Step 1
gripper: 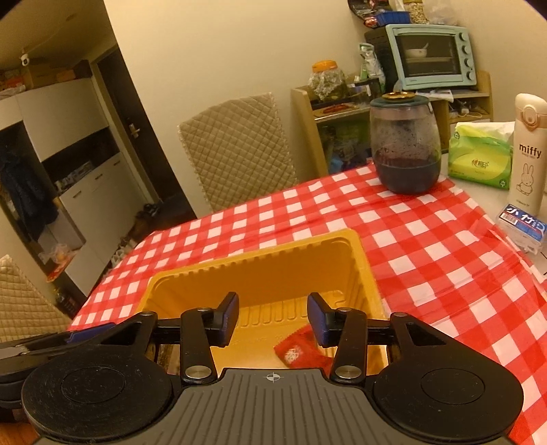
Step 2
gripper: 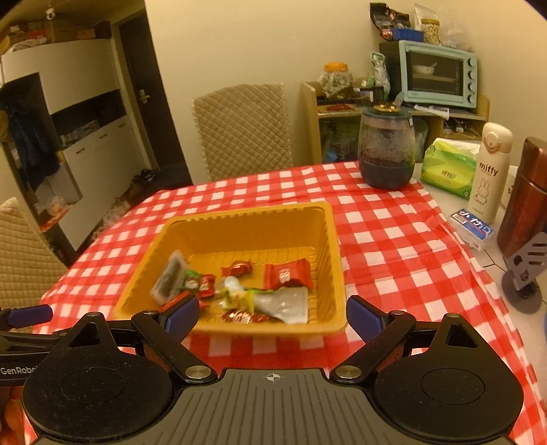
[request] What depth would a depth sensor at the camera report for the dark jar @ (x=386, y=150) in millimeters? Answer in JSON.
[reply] {"answer_mm": 442}
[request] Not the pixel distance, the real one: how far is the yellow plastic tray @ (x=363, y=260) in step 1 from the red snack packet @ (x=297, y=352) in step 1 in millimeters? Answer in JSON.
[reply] {"answer_mm": 105}
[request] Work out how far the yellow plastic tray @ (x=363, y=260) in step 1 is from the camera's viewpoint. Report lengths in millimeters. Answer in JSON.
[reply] {"answer_mm": 229}
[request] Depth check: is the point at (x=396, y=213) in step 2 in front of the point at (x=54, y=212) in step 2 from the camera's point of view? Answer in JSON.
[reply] {"answer": true}
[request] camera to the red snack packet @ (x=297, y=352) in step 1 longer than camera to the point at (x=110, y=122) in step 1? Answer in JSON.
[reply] {"answer": false}
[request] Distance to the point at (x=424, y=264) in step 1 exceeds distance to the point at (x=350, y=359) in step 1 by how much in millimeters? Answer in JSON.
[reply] {"answer_mm": 211}
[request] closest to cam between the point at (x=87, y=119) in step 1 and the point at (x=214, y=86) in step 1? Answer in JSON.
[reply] {"answer": "point at (x=214, y=86) in step 1"}
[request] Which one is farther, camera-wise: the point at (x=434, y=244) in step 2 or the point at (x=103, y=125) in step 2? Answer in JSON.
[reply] {"answer": "point at (x=103, y=125) in step 2"}
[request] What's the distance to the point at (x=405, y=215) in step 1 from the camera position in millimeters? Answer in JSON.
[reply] {"answer_mm": 357}
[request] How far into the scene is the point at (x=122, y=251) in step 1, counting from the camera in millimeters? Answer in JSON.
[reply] {"answer_mm": 2170}
